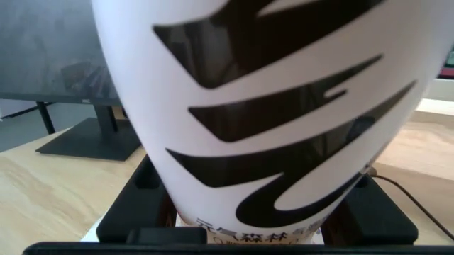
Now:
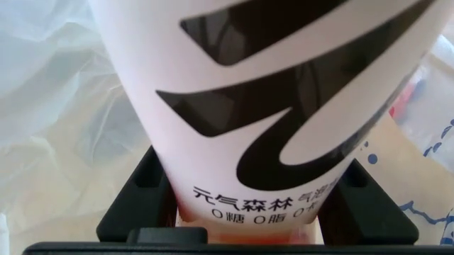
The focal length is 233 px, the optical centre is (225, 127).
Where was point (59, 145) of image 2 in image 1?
hidden
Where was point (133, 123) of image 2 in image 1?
hidden
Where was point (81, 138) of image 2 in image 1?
hidden
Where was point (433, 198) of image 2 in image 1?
out of view
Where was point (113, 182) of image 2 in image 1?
hidden
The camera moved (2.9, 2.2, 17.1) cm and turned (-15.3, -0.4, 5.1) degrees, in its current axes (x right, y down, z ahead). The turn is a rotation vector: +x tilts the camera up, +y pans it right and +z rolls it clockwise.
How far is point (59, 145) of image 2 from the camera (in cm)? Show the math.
In image 1: hidden, so can't triangulate
Depth ≈ 13.6 cm
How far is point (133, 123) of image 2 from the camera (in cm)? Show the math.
In image 1: hidden, so can't triangulate
Depth ≈ 17.6 cm
